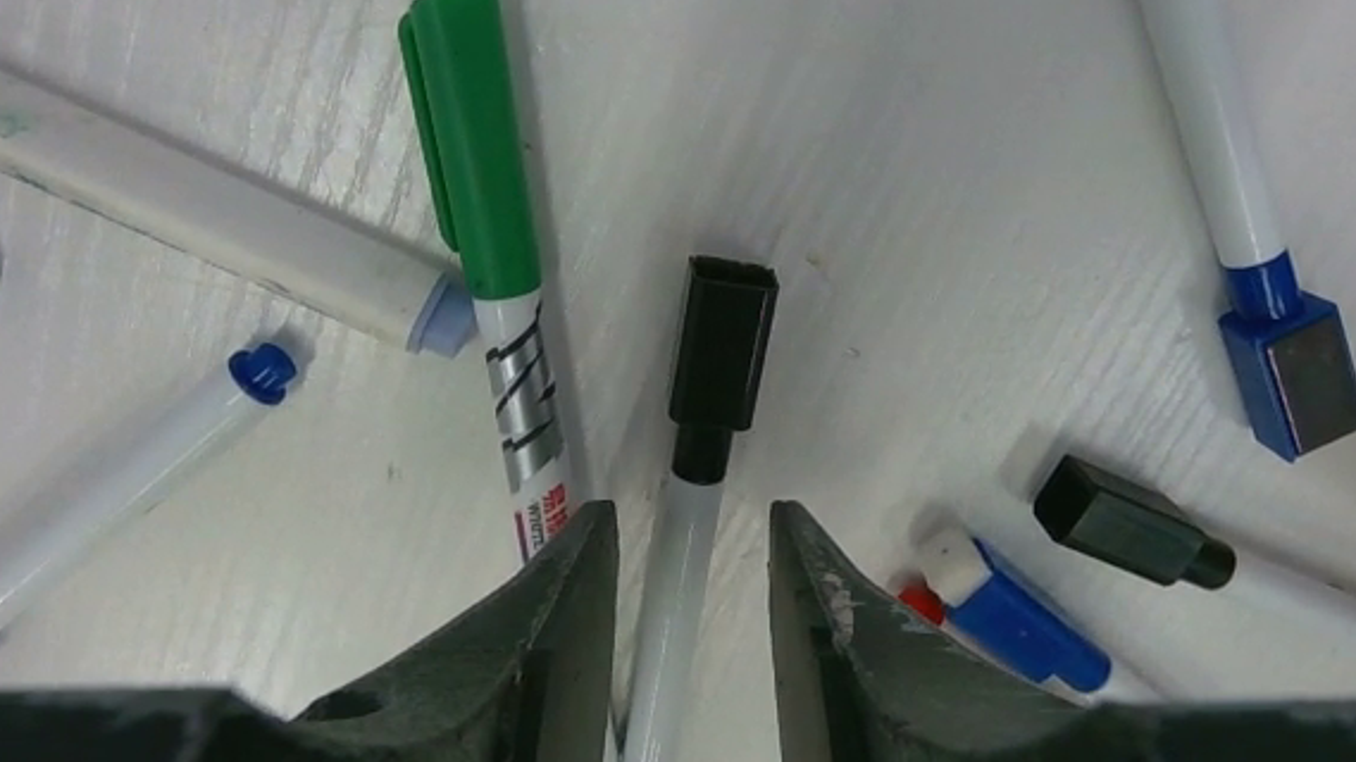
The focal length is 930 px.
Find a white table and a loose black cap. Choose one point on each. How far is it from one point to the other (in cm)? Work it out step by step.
White table: pixel (928, 48), depth ≈ 12.9 cm
Loose black cap: pixel (1128, 520), depth ≈ 14.7 cm
Gap across the image ≈ 7.7 cm
Depth gap = 14.7 - 12.9 = 1.8 cm
Straight-line distance = sqrt(gap across the image^2 + depth gap^2) = sqrt(7.7^2 + 1.8^2) = 7.9 cm
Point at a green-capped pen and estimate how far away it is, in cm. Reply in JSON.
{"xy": [499, 275], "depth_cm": 12.9}
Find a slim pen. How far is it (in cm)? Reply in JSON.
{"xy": [682, 548], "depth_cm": 15.1}
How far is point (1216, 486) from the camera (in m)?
0.159
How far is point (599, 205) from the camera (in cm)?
13.6
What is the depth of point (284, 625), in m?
0.161
